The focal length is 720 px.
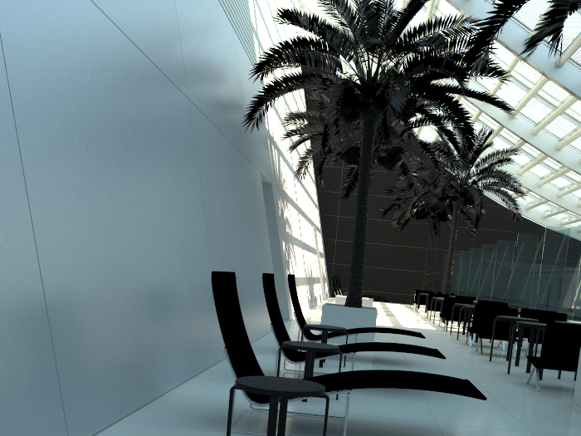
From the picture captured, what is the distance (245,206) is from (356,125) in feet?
22.2

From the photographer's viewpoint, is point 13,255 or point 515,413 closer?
point 13,255

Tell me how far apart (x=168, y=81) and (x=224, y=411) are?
167 inches

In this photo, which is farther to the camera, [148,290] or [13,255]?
[148,290]

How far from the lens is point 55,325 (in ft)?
14.6

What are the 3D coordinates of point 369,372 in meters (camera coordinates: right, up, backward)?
(0.65, -1.25, -5.78)

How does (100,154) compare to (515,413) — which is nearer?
(100,154)

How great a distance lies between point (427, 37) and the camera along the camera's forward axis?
45.1ft

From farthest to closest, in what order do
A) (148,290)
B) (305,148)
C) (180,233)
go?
(305,148), (180,233), (148,290)

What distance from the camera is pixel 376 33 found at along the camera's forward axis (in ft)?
44.0

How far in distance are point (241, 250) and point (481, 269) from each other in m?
14.0

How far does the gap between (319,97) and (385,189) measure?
17.4m

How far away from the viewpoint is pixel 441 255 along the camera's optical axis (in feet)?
123

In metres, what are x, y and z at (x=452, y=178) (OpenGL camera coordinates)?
(5.52, 1.32, -25.10)

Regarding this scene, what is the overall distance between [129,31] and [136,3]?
1.86 feet

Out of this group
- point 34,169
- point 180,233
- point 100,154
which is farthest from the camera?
point 180,233

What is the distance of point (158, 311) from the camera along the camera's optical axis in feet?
21.8

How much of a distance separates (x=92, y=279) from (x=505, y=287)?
692 inches

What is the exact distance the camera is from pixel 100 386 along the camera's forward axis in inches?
196

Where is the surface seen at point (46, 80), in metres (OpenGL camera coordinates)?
(-1.59, 0.87, -5.10)

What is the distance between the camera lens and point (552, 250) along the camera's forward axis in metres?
15.4

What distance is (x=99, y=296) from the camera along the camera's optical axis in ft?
17.3

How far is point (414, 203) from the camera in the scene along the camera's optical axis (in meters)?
27.5
